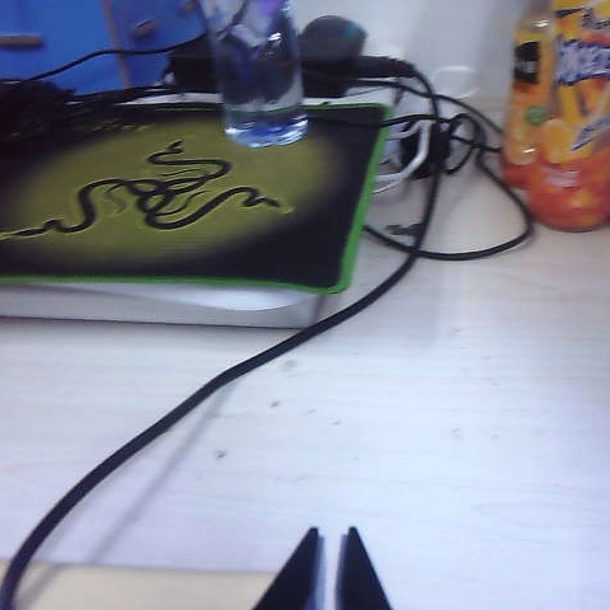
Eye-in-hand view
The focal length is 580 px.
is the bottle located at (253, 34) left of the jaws Yes
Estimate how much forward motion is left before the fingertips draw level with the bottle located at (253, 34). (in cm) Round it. Around 34 cm
